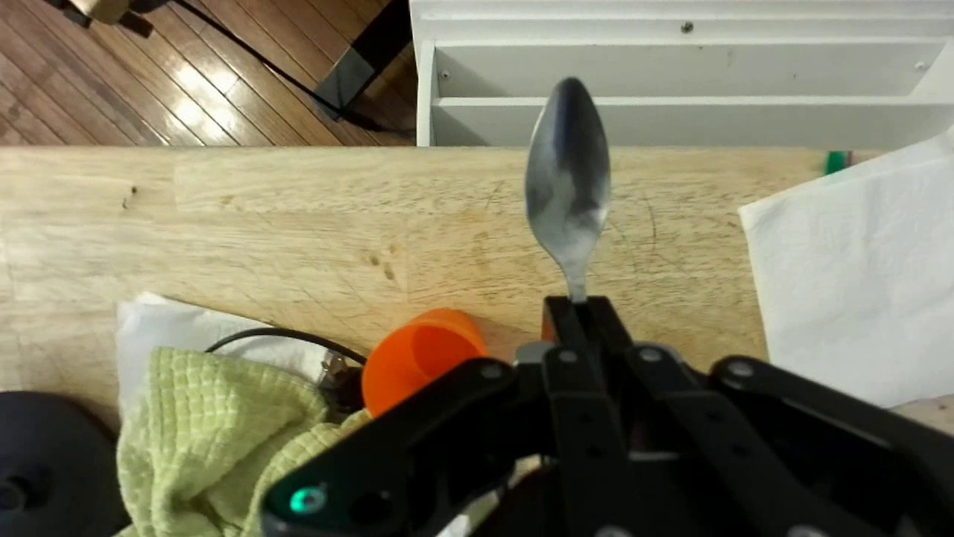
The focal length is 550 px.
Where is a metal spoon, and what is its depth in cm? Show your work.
Position in the image: (569, 171)
Opposite edges: (567, 77), (567, 288)
Size in the image = 288 − 77 = 211 px
Real size ≈ 6.2 cm
Depth = focal length × real size / size in the image = 550 × 6.2 / 211 = 16.2 cm
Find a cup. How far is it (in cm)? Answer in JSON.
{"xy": [399, 369], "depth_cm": 34.2}
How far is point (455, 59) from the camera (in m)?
0.480
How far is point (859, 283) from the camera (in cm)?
36.7
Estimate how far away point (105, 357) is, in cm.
40.8
